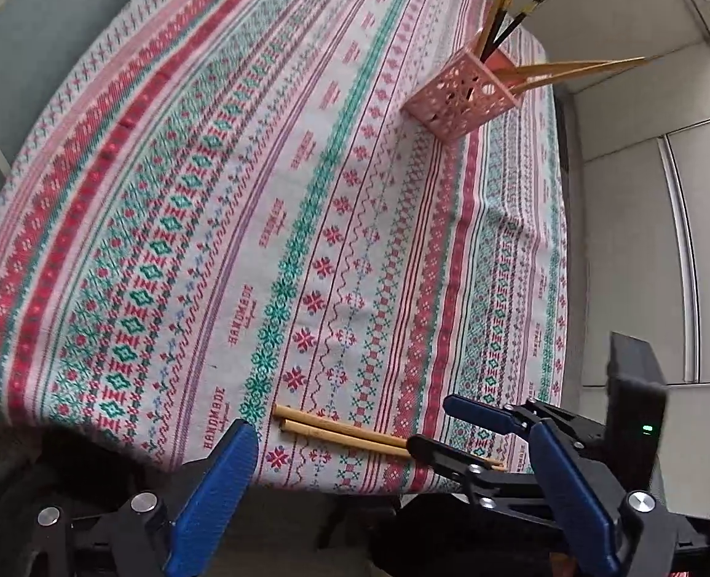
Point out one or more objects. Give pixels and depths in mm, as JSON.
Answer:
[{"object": "pink basket", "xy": [460, 99], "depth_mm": 330}]

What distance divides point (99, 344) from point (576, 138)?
1.45 meters

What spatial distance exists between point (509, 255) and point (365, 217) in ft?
0.61

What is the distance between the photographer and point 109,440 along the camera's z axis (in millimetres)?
187

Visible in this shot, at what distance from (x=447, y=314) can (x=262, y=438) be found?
0.645 feet

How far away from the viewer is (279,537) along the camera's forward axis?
0.52 m

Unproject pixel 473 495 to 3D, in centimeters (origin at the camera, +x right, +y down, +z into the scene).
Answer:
(6.0, 10.6, 16.8)

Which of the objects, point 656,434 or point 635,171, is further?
point 635,171

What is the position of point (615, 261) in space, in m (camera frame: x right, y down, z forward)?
(0.707, -0.091, 0.862)

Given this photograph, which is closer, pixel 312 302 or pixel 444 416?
pixel 312 302

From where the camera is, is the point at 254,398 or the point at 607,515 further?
the point at 254,398

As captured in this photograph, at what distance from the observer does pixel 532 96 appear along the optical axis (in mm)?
516

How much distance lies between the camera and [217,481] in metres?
0.08

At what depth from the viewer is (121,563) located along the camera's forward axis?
0.05 meters

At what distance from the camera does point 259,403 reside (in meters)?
0.24

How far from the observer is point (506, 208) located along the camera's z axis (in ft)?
1.35

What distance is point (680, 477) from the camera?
1.647 feet

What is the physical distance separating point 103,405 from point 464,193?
0.38 m
